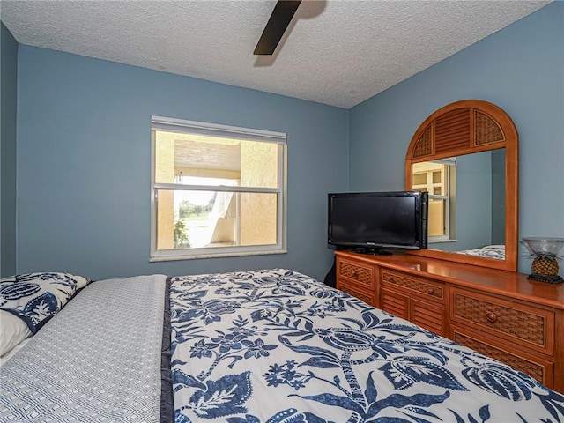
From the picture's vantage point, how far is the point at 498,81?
1994mm

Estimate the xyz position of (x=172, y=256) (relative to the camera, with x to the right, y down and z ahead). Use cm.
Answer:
(-108, 44, 268)

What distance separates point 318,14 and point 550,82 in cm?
155

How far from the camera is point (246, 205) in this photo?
3.12m

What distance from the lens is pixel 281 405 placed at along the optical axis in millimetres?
679

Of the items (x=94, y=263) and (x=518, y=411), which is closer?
(x=518, y=411)

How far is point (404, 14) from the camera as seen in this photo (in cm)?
181

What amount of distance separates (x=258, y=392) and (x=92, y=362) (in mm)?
515

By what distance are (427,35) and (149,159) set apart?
2531 mm

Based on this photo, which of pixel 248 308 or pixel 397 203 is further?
pixel 397 203

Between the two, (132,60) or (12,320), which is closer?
(12,320)

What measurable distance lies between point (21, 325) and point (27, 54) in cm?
232

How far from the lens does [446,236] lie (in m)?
2.40

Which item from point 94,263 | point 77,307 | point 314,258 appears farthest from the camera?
point 314,258

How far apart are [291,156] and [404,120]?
48.9 inches

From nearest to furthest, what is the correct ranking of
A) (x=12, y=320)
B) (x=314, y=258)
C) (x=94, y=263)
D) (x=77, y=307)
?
(x=12, y=320), (x=77, y=307), (x=94, y=263), (x=314, y=258)

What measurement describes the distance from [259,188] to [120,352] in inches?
93.0

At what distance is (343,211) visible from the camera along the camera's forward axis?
2.93 m

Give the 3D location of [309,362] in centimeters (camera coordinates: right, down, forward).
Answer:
(9, 48, 87)

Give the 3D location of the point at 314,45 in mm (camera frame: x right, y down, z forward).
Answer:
(255, -1315, 2152)

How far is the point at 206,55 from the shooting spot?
2.30 m

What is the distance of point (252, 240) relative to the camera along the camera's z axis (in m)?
3.15

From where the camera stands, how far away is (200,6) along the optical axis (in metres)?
1.73
